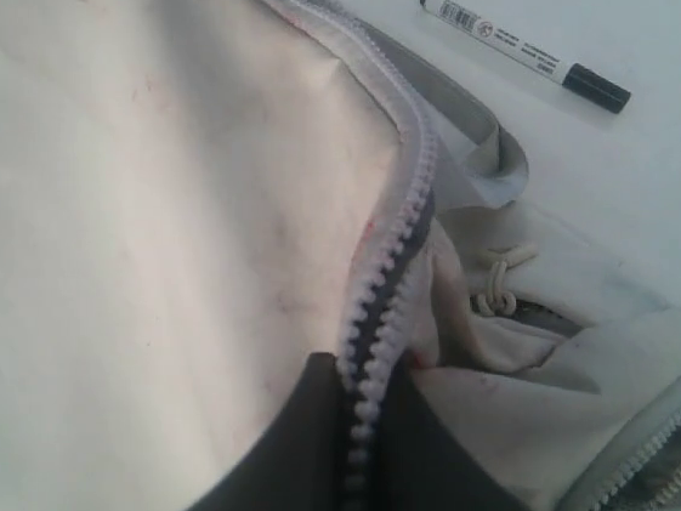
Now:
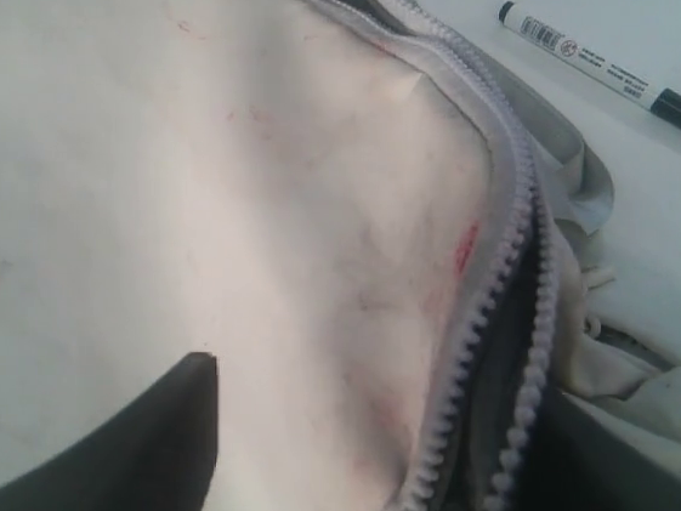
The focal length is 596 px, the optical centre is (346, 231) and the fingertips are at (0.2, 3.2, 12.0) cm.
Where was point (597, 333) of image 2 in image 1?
[513, 309]
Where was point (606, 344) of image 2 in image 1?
[514, 320]
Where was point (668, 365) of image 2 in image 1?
[576, 329]
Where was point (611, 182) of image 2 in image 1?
[525, 157]
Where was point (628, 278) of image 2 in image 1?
[545, 249]
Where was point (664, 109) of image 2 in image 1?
[575, 83]
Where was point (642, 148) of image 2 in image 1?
[556, 121]
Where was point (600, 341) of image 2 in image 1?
[510, 318]
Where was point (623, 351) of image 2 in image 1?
[528, 325]
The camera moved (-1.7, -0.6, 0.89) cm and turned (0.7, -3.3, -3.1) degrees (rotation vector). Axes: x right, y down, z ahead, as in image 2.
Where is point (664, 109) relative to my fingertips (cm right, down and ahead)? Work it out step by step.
Same point in image 1: (575, 83)
Lens distortion: small
With the camera's turn undone = (575, 83) rotated by (-0.7, 3.3, 3.1) degrees = (622, 101)
Disparity in x = 622 - 664 = -42 px
Pixels from centre = 622 - 346 = 276 px
Depth = (focal length * move right - pixels from centre * move ahead) / disparity = (596 * (-1.7) - 276 * 0.89) / (-42) = (-1013.2 - 245.64) / (-42) = -1258.84 / (-42) = 30.0 cm
Right of the camera: about 15.8 cm
Down from the camera: about -6.1 cm
From the fingertips = (right, down, depth) - fingertips = (15.8, -6.1, 30.0) - (0.2, 3.2, 12.0) = (15.6, -9.3, 18.0) cm
Would closing now pinch that exact spot? no
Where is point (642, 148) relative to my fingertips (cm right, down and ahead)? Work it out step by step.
Same point in image 1: (556, 121)
Lens distortion: small
With the camera's turn undone = (556, 121) rotated by (-0.7, 3.3, 3.1) degrees = (601, 139)
Disparity in x = 601 - 642 = -41 px
Pixels from centre = 601 - 346 = 255 px
Depth = (focal length * move right - pixels from centre * move ahead) / disparity = (596 * (-1.7) - 255 * 0.89) / (-41) = (-1013.2 - 226.95) / (-41) = -1240.15 / (-41) = 30.2 cm
Right of the camera: about 14.8 cm
Down from the camera: about -4.2 cm
From the fingertips = (right, down, depth) - fingertips = (14.8, -4.2, 30.2) - (0.2, 3.2, 12.0) = (14.6, -7.4, 18.2) cm
Would closing now pinch that exact spot? no
